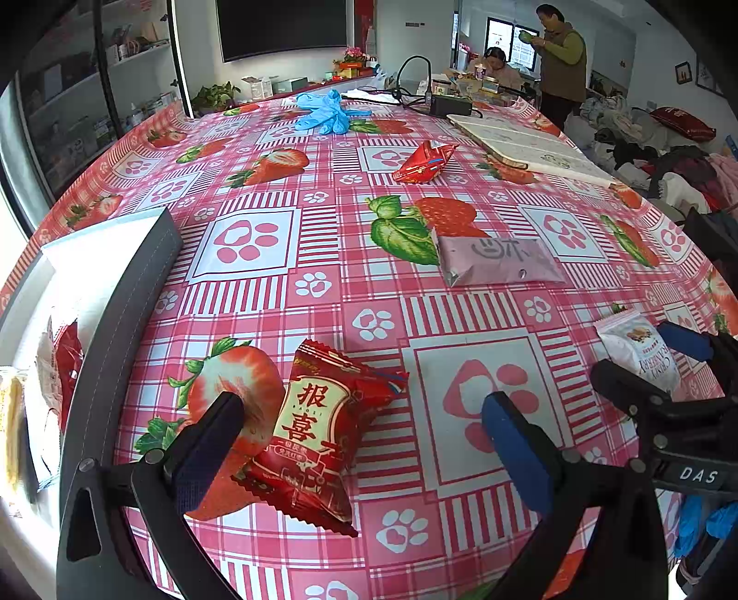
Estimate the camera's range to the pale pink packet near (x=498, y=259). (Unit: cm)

14.8 cm

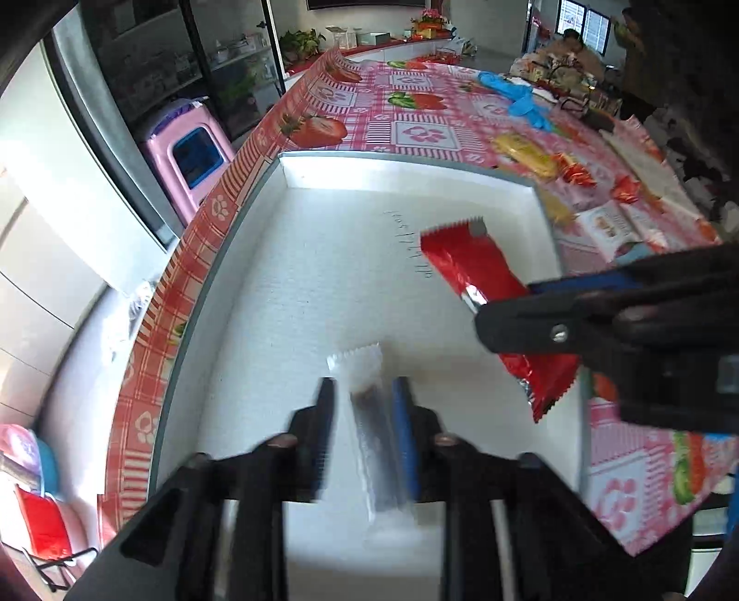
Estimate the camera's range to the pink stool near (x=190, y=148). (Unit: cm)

74.7 cm

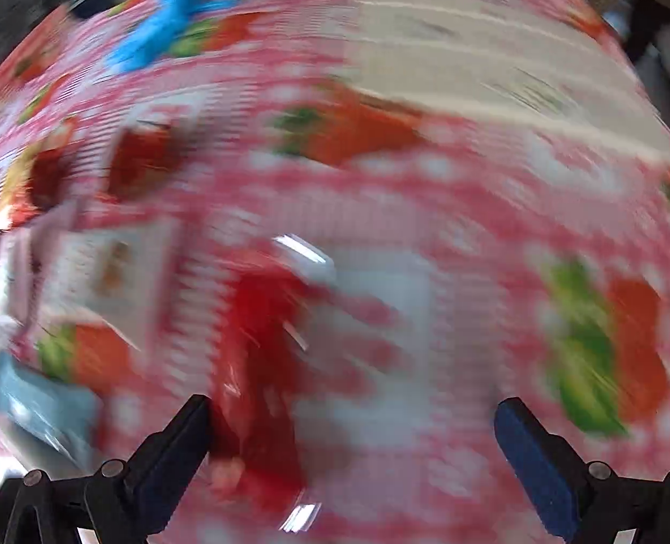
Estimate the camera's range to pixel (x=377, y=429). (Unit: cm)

10.4 cm

